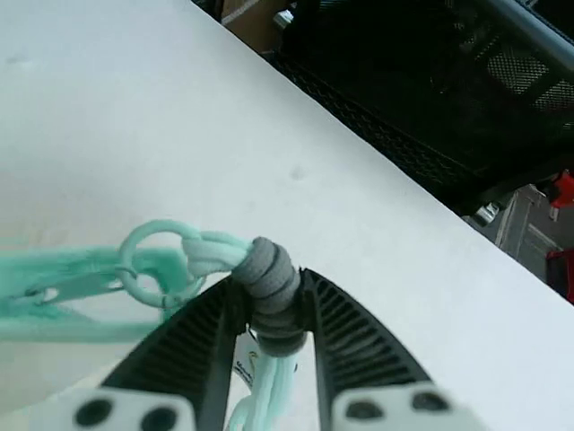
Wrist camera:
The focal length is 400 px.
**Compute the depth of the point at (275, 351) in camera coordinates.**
Looks like 13.5 cm.

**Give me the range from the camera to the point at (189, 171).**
Looks like 36.7 cm.

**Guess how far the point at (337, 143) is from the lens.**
44.4 cm from the camera.

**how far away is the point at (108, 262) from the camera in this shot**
Close to 15.0 cm.

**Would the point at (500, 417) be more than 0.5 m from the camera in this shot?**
no

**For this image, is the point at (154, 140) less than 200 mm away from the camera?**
no

